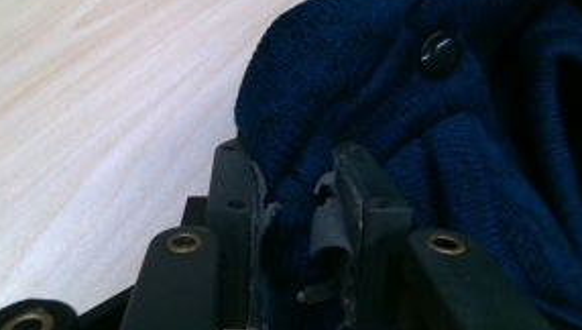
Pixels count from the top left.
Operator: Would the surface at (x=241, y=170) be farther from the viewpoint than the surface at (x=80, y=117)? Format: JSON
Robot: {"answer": false}
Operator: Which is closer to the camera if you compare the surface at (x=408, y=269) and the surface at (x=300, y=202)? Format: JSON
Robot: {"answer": "surface at (x=408, y=269)"}
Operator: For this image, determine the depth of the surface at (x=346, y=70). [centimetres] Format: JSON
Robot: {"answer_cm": 8.9}
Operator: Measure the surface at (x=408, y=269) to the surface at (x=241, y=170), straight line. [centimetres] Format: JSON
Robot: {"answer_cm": 3.9}
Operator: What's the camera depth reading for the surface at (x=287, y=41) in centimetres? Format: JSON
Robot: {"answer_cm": 9.0}
